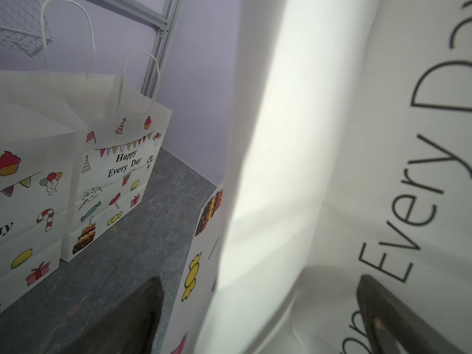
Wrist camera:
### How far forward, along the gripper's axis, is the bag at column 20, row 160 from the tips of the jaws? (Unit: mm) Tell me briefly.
The approach-axis offset between the TCP and the bag at column 20, row 160 is 131 mm.

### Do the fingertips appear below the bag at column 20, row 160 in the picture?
Yes.

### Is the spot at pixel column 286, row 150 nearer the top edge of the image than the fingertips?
Yes.

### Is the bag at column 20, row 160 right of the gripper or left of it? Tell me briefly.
Compared with the jaws, the bag at column 20, row 160 is off to the left.

